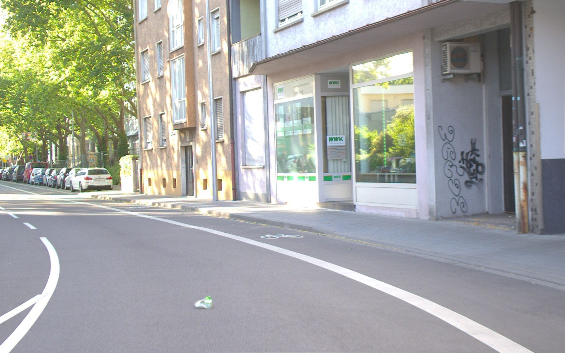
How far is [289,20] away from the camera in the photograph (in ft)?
93.1

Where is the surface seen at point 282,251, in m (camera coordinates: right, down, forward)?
(0.04, 1.18, 15.22)

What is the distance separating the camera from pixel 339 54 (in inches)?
960

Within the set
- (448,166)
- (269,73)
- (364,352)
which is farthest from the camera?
(269,73)

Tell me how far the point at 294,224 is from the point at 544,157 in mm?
6369

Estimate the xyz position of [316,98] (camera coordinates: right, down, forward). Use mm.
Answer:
(929, -1909, 26171)

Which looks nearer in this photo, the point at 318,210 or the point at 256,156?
the point at 318,210

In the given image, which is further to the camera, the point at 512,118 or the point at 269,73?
the point at 269,73

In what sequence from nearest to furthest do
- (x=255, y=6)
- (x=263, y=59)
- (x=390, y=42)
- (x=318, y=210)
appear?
(x=390, y=42) < (x=318, y=210) < (x=263, y=59) < (x=255, y=6)

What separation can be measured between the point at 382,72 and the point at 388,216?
3437mm

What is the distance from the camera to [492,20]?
17.7 m

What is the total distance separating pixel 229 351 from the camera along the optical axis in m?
7.57

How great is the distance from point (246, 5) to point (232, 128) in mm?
4104

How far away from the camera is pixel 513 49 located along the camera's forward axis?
19.6m

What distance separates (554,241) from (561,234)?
0.79 m

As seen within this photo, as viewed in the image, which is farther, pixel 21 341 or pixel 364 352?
pixel 21 341

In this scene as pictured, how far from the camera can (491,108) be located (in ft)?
64.7

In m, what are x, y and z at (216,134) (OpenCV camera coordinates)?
(-2.24, -1.35, 35.37)

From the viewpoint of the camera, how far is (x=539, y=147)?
16303 millimetres

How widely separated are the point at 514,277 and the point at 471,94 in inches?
326

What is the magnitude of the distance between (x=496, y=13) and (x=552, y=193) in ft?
11.1

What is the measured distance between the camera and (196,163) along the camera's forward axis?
3916cm

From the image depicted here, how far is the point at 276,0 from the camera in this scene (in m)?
28.9
